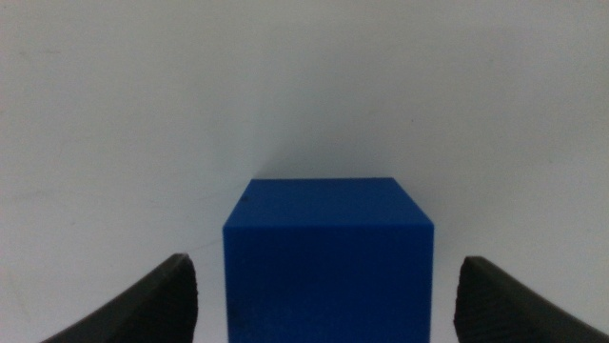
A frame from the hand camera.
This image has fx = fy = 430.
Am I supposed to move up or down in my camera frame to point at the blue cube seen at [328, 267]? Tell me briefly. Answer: Up, in its own frame.
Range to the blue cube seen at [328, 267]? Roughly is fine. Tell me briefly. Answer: It's roughly 11 cm from the lens.
